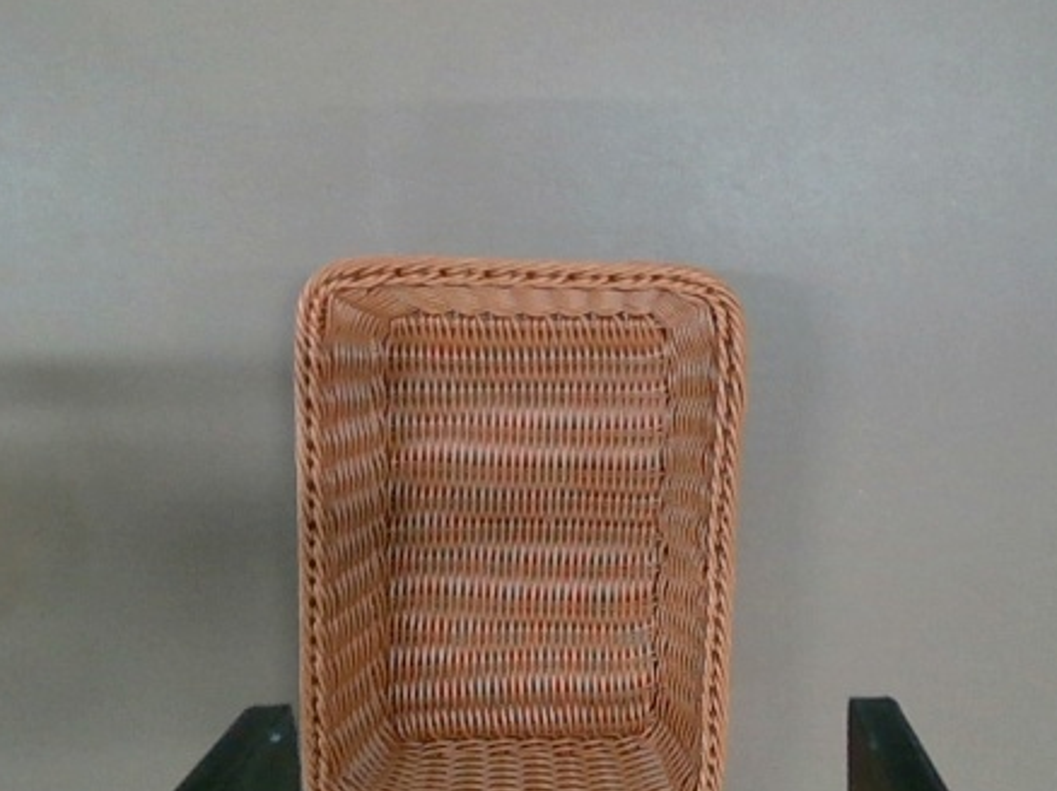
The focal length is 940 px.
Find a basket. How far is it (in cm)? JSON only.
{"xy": [520, 428], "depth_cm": 57.2}
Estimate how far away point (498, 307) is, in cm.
54.9
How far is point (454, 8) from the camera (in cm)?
53.9
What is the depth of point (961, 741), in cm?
60.6
